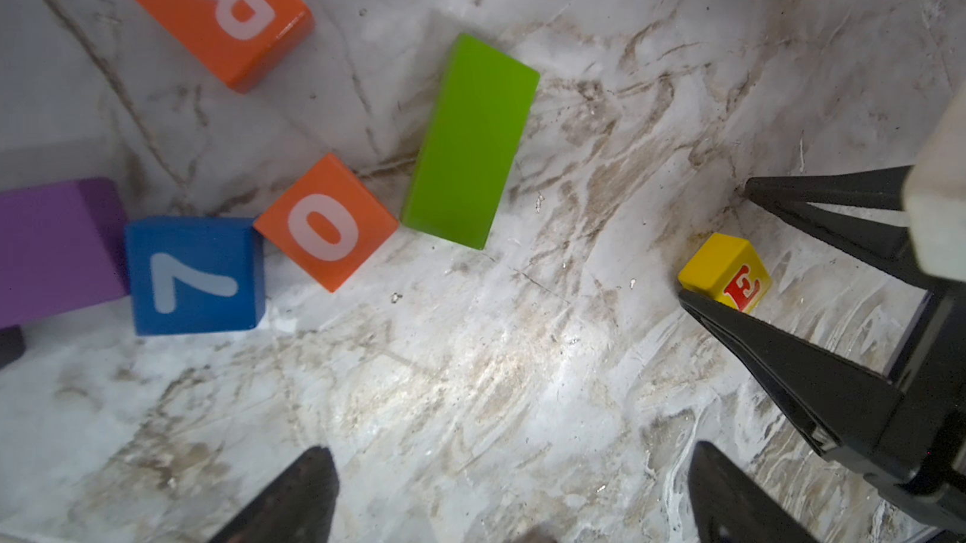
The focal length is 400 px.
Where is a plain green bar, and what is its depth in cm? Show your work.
Pixel: (469, 141)
Edge pixels: (428, 128), (514, 155)
Apparent span = √((514 − 428)² + (155 − 128)²) = 90 px
True span ≈ 2.9 cm
Distance from the camera = focal length × true span ÷ apparent span = 400 × 2.9 ÷ 90 = 12.9 cm
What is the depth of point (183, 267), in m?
0.111
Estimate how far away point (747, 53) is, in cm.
17.9
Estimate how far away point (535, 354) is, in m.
0.172
